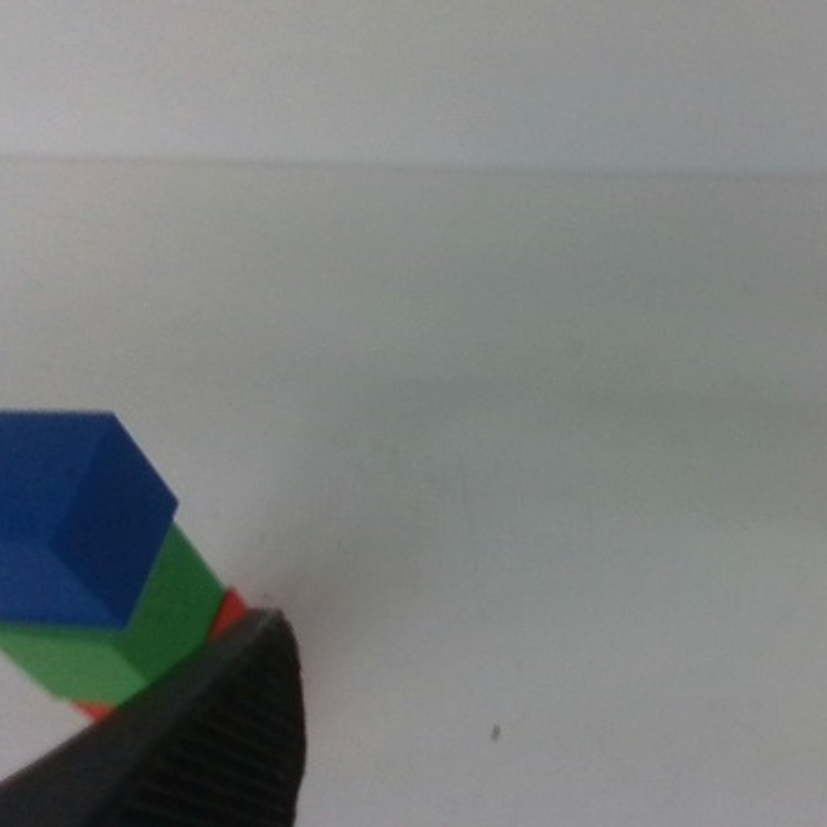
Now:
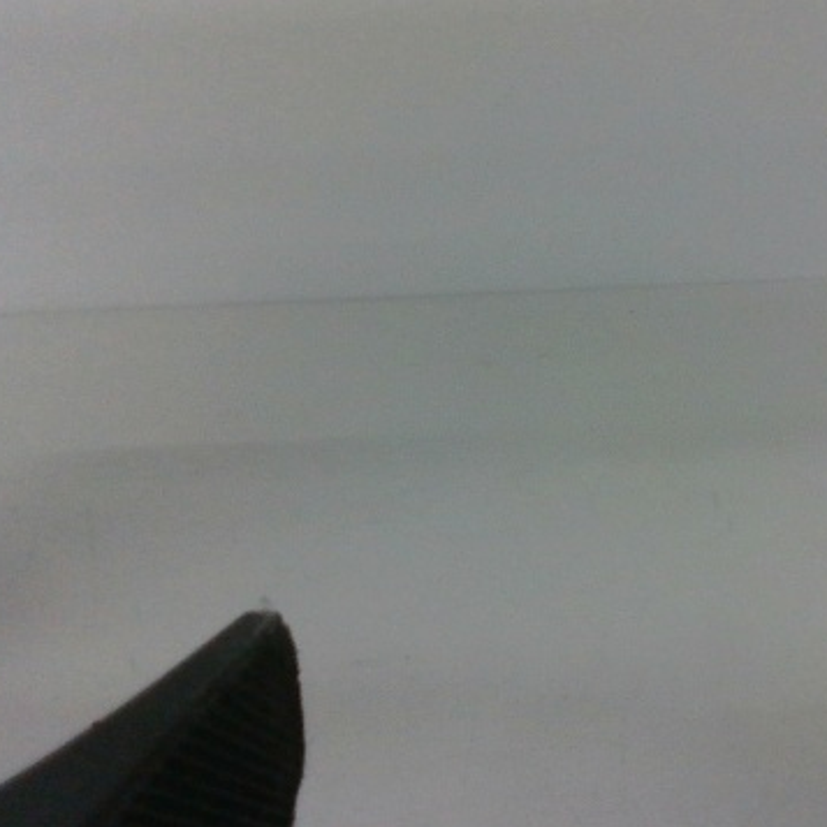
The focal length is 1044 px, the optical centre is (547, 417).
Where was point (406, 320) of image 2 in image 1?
[743, 228]
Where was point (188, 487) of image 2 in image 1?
[545, 451]
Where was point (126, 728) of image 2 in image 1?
on the gripper
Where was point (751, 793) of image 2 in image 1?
out of view
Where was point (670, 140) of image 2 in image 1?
out of view
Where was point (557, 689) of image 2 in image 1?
out of view
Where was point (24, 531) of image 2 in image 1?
[407, 487]
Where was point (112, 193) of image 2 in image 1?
[450, 73]
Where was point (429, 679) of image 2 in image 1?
[786, 743]
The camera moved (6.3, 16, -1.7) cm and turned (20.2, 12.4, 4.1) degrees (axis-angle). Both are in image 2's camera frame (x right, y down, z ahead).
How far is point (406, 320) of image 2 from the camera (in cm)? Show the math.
In image 1: (743, 228)
Lens distortion: small
Corrected for the turn = (743, 228) rotated by (-20.2, -12.4, -4.1) degrees = (512, 596)
Disparity in y = 596 − 320 = 276 px
Pixels from centre = 596 − 417 = 179 px
Depth = (focal length × move down − pixels from centre × move ahead) ÷ disparity = (1044 × 16 − 179 × (-1.7)) ÷ 276 = (16704 − (-304.3)) ÷ 276 = 17008.3 ÷ 276 = 61.6 cm
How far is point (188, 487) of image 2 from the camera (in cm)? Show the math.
In image 1: (545, 451)
Lens distortion: small
Corrected for the turn = (545, 451) rotated by (-20.2, -12.4, -4.1) degrees = (321, 856)
Disparity in y = 856 − 487 = 369 px
Pixels from centre = 856 − 417 = 439 px
Depth = (focal length × move down − pixels from centre × move ahead) ÷ disparity = (1044 × 16 − 439 × (-1.7)) ÷ 369 = (16704 − (-746.3)) ÷ 369 = 17450.3 ÷ 369 = 47.3 cm
